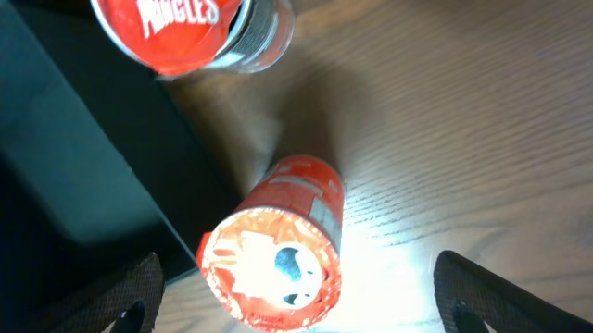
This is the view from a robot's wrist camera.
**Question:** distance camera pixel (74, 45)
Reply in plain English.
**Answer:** The camera is 17.8 centimeters from pixel (74, 45).

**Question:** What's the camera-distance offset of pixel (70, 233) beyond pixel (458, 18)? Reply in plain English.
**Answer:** Pixel (70, 233) is 10.2 centimeters farther back.

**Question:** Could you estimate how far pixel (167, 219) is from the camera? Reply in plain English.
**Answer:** Approximately 17.1 centimeters.

